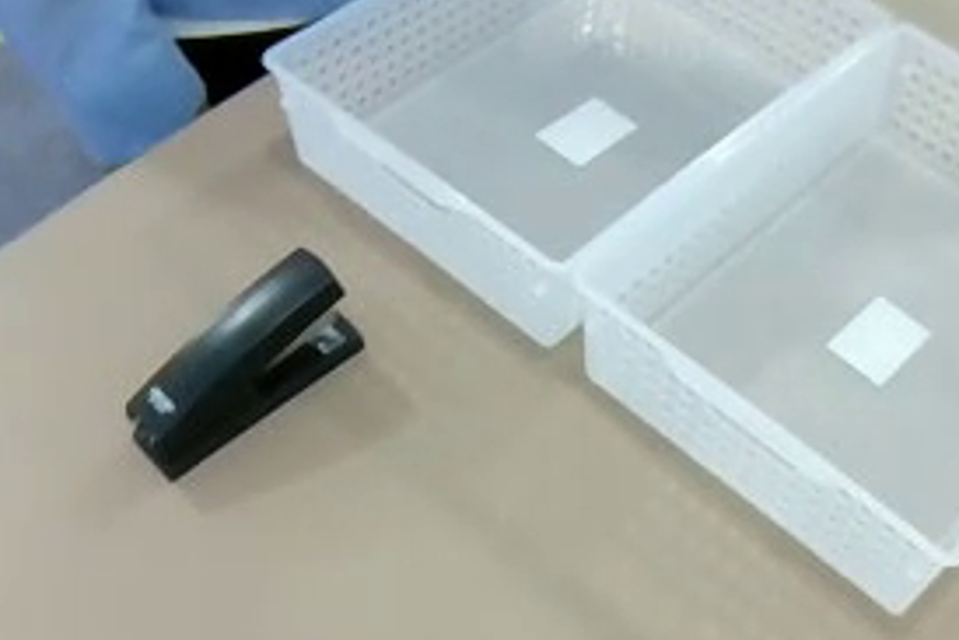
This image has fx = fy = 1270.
Input: Before I go further, how long is the stapler? A rough figure will do. Answer in a sentence.
Output: My estimate is 12 cm.
